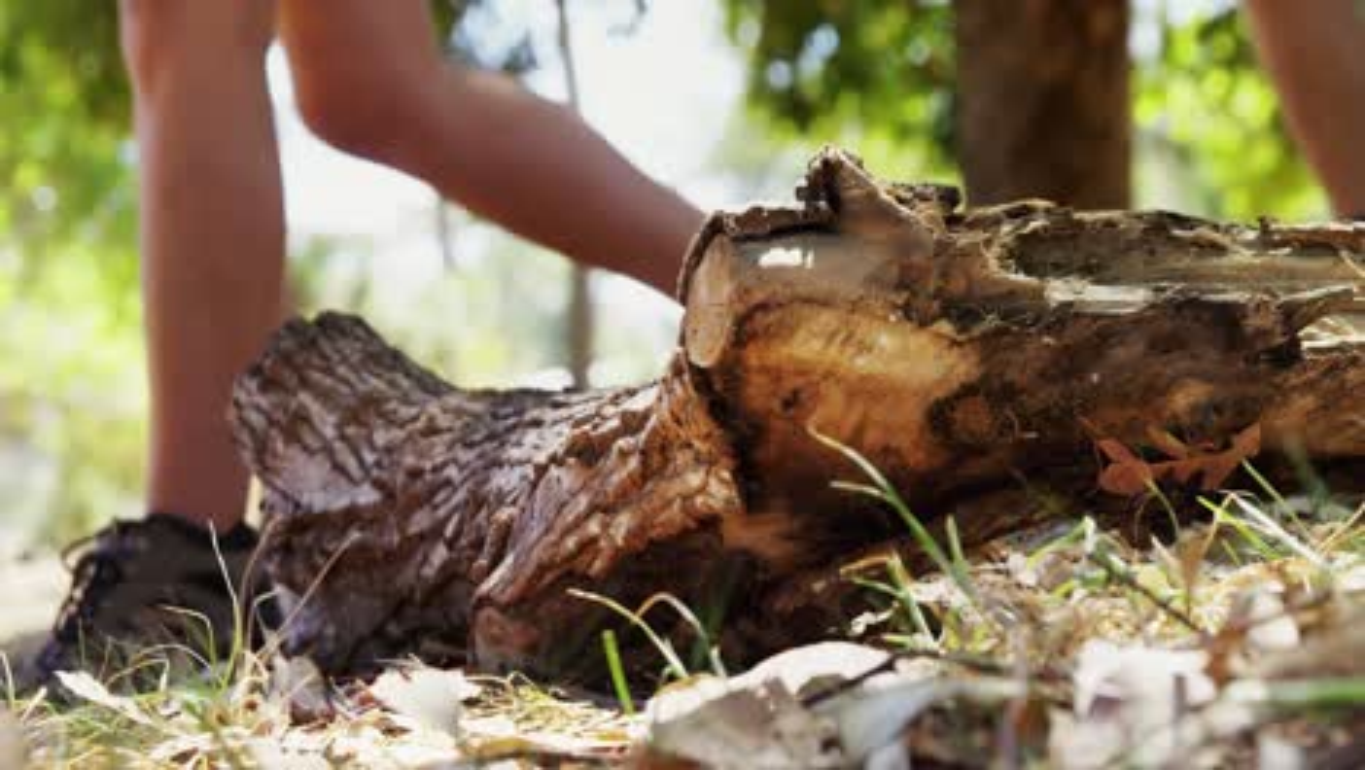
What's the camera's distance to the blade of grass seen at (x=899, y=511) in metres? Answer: I'd estimate 1.23 m.
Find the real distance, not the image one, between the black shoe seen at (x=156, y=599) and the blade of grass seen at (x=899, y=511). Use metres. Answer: approx 0.67 m
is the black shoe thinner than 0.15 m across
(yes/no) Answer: Yes
